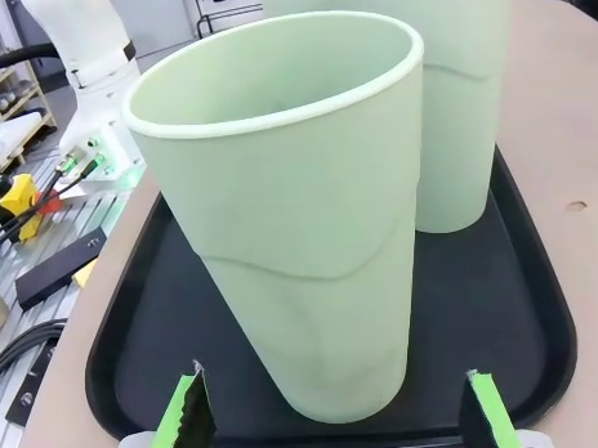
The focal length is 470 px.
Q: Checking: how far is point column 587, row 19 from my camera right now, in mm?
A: ~589 millimetres.
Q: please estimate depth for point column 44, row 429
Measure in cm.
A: ~22.9 centimetres.
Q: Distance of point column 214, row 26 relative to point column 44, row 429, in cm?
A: ~402.8 centimetres.
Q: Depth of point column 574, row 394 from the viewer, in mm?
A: ~187 millimetres.
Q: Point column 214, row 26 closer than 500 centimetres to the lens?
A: Yes.
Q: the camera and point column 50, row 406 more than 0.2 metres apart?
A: Yes.
